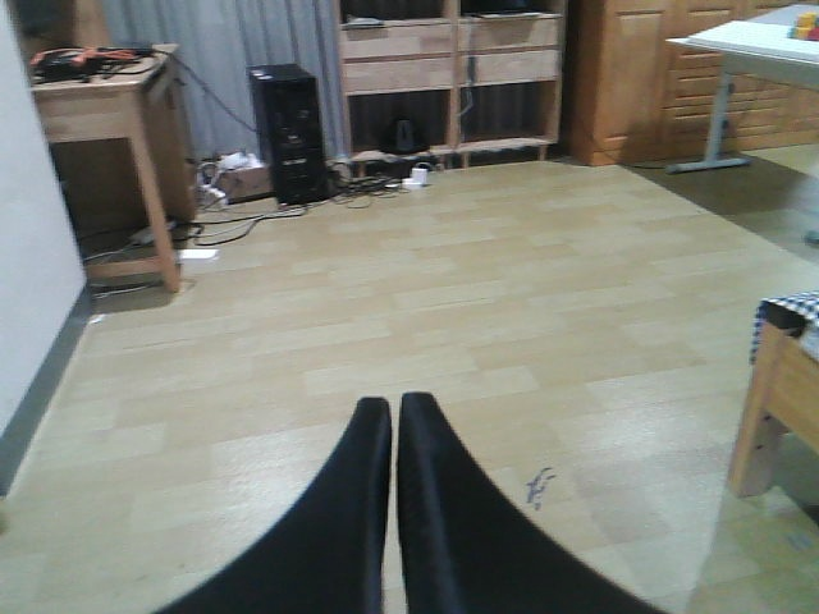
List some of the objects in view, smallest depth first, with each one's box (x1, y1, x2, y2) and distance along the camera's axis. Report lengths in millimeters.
black cable: [99, 58, 159, 79], 2079 mm
wooden desk: [32, 45, 196, 292], 2113 mm
white table: [665, 5, 819, 174], 2549 mm
black cable: [174, 207, 308, 247], 2762 mm
black computer tower: [248, 64, 329, 205], 2849 mm
black cable: [333, 174, 404, 209], 3246 mm
white power adapter: [402, 162, 431, 189], 3252 mm
wooden shelf unit: [335, 0, 567, 166], 3300 mm
wooden cabinet: [566, 0, 819, 165], 3344 mm
gray curtain: [104, 0, 344, 157], 3365 mm
black backpack: [380, 118, 429, 155], 3381 mm

